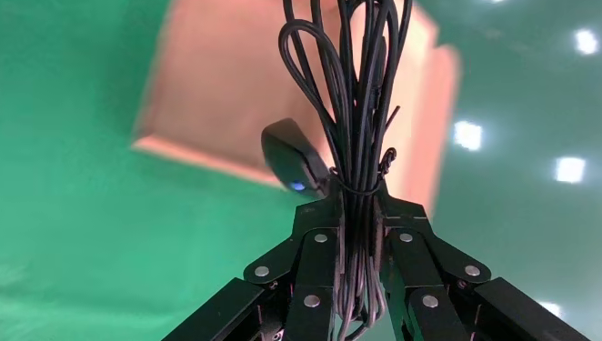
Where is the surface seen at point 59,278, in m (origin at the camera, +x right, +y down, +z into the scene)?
(-0.214, 0.097, 0.365)

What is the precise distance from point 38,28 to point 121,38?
0.208 feet

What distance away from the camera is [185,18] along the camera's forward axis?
0.41m

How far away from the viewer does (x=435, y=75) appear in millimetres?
547

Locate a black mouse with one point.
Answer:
(294,155)

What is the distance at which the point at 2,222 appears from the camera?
350mm

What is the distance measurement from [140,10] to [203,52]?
0.07 metres

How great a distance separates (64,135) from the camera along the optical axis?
0.37m

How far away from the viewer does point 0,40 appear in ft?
1.16

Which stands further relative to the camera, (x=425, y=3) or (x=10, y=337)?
(x=425, y=3)

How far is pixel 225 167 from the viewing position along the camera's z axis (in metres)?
0.42

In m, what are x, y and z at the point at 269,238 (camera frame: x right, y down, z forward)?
(-0.033, 0.075, 0.438)

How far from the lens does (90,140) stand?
0.38 m

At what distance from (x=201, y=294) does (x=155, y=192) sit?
113 mm

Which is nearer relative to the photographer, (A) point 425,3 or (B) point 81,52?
(B) point 81,52

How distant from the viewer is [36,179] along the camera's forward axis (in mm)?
360

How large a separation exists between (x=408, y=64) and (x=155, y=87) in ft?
1.03
